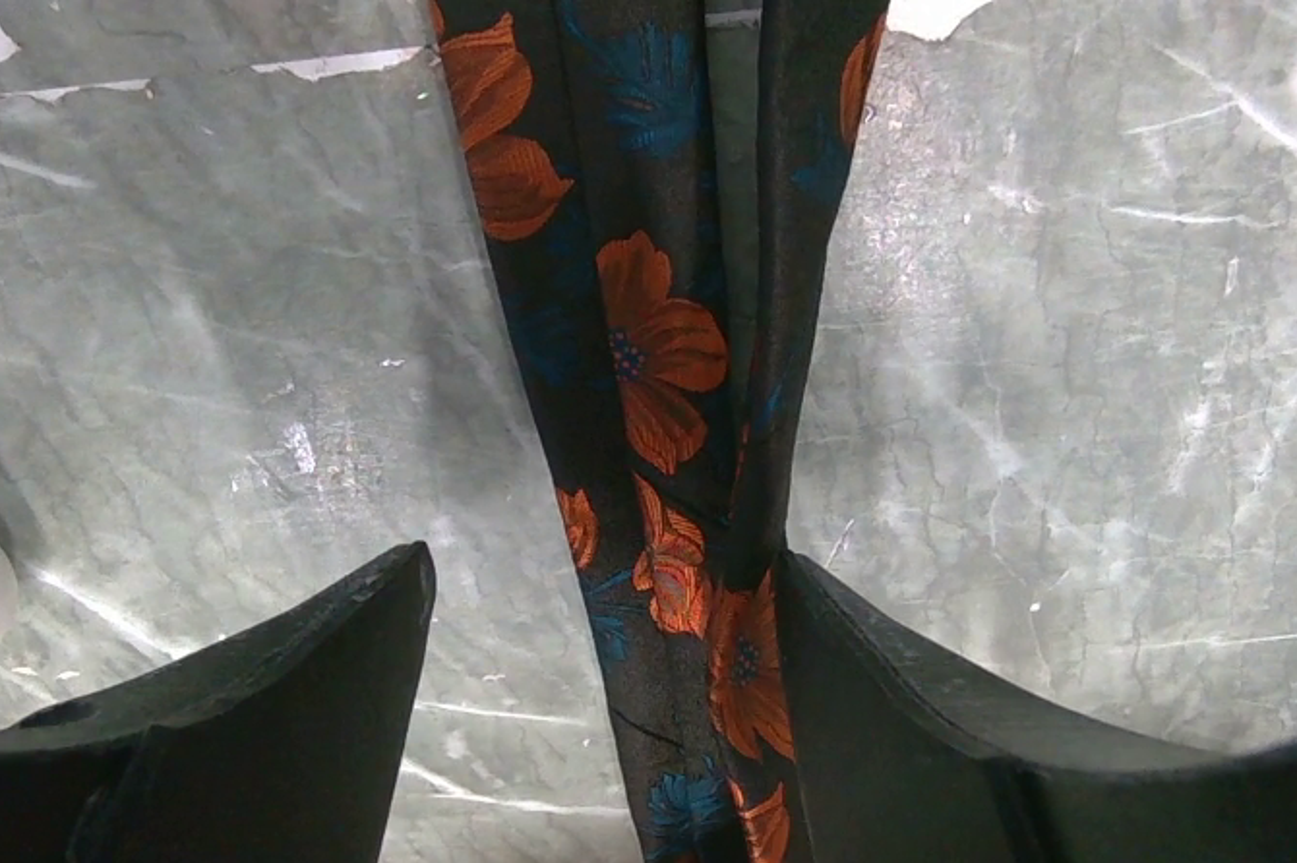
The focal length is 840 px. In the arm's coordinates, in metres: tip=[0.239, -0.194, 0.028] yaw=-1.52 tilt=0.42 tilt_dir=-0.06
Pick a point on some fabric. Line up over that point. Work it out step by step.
Fabric: at (573, 72)
Going straight down, the gripper lands at: (602, 533)
Offset right in the picture ≈ -0.003 m
Offset up in the picture ≈ 0.079 m
Picture right, in the arm's axes = (cos(yaw), sin(yaw)) = (cos(-1.52), sin(-1.52)) = (0.051, -0.999)
Picture up, in the arm's axes = (-sin(yaw), cos(yaw)) = (0.999, 0.051)
Move = offset right · picture right + offset up · picture up = -0.003 · (0.051, -0.999) + 0.079 · (0.999, 0.051) = (0.079, 0.007) m
Goal = tip + move = (0.239, -0.194) + (0.079, 0.007) = (0.318, -0.187) m
Distance to move = √(0.079² + 0.007²) = 0.079 m
Lined up before the move (within 0.02 m)? 0.079 ≥ 0.02, so no
